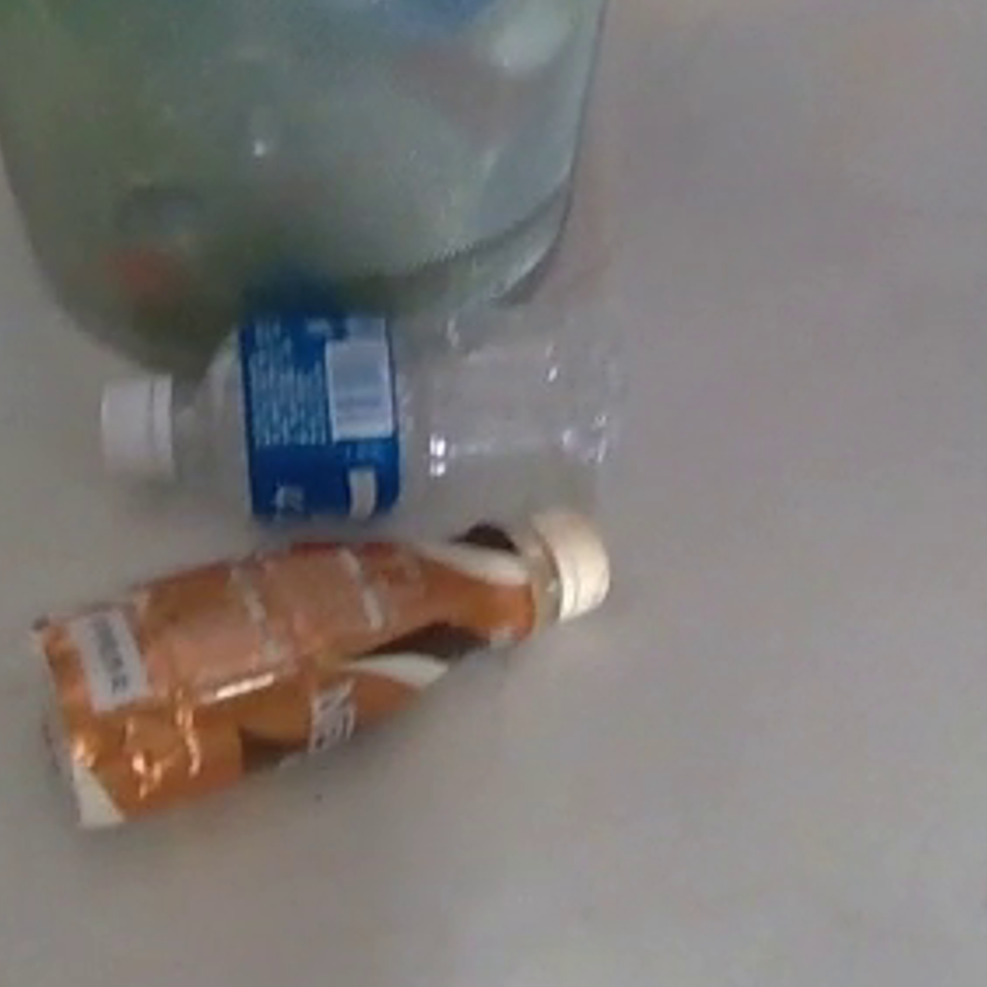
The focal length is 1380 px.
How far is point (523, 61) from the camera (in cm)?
42.2
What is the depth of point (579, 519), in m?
0.412
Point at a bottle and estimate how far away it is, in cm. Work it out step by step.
Pixel: (236, 666)
Edges: (50, 732), (599, 543)
Size in the image = √((599 − 50)² + (732 − 543)²) = 581 px
True size ≈ 15.9 cm
Distance = focal length × true size / size in the image = 1380 × 15.9 / 581 = 37.8 cm
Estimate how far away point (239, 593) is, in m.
0.359
